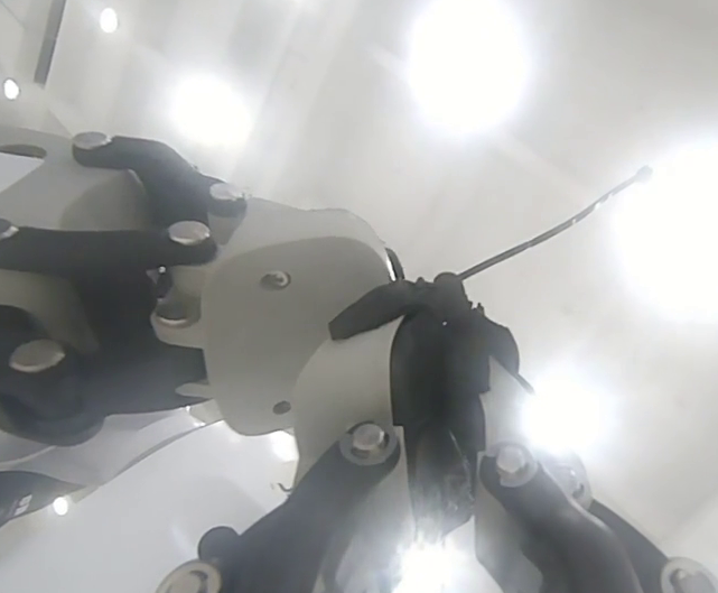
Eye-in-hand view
Prompt: Under 0.6 meters from the camera, pixel x=281, y=470? (Y/N)
Response: Y

Prompt: Please tell me the depth of pixel x=203, y=493 as seen from the camera. Answer in m. A rough figure will do. Just the number.
Response: 0.3

Prompt: What depth would a depth sensor at the camera report for pixel x=363, y=168? Answer in m. A rough figure will do. Just the number.
Response: 5.8

Prompt: Tell me how far into the scene pixel x=602, y=246 sits, measured from the camera. Answer in m. A rough figure will do. Just the number.
Response: 4.8

Prompt: Quick sanity check: pixel x=34, y=27 more than 5 meters out from the camera? (Y/N)
Response: Y

Prompt: Roughly how far is pixel x=363, y=168 from pixel x=390, y=7 in the actual scene? Answer in m. A rough figure will do. Just the number.
Response: 1.6

